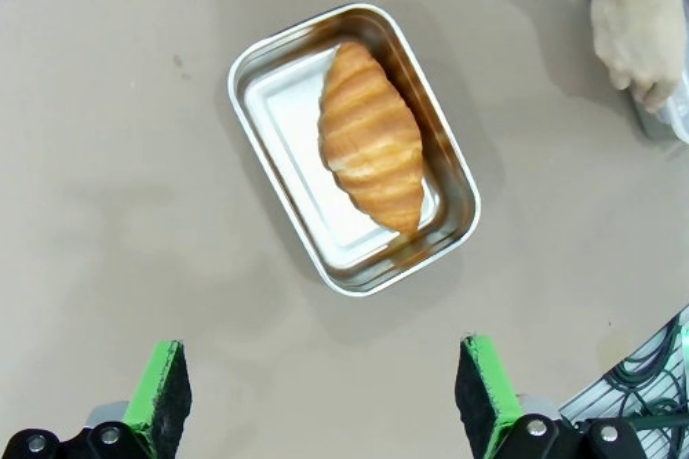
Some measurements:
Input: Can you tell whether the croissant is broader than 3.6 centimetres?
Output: Yes.
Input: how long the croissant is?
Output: Tip to tip, the croissant measures about 12.6 centimetres.
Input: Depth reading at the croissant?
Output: By my estimate, the croissant is 33.9 centimetres from the camera.
